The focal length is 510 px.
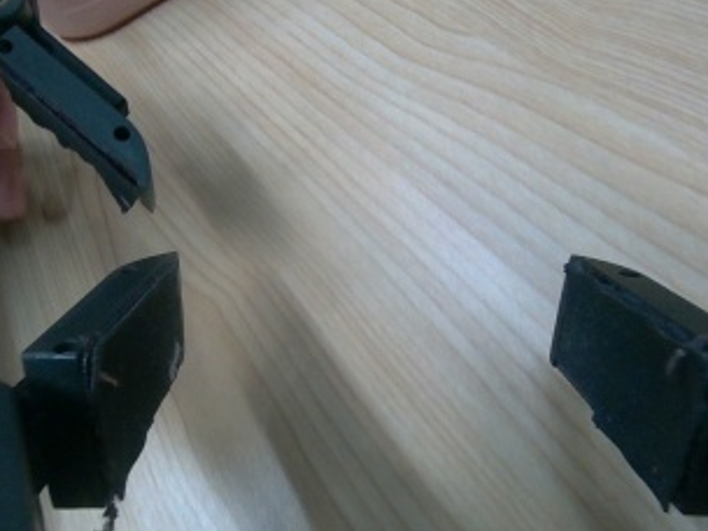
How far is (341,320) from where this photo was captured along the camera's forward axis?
0.422 feet

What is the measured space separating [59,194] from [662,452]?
18.9 cm

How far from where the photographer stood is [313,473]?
11.0cm

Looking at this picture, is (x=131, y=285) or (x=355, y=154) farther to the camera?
(x=355, y=154)

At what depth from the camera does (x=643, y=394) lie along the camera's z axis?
7.2cm

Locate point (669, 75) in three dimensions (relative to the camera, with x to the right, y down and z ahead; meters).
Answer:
(0.089, -0.054, 0.148)

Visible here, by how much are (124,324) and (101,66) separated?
19.9cm

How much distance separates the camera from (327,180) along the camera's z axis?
15.4 cm

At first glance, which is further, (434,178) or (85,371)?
(434,178)

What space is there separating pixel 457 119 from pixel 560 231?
4.8 centimetres

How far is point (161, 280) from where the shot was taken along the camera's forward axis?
0.074 m

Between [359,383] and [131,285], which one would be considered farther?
[359,383]

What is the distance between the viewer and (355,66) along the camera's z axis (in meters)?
0.179

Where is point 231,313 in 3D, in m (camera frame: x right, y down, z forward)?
(-0.033, 0.013, 0.136)

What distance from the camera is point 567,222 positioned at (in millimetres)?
131

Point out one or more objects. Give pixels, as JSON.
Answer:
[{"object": "bin", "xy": [101, 3]}]

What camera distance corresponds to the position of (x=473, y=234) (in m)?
0.134

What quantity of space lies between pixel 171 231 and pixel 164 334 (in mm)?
87
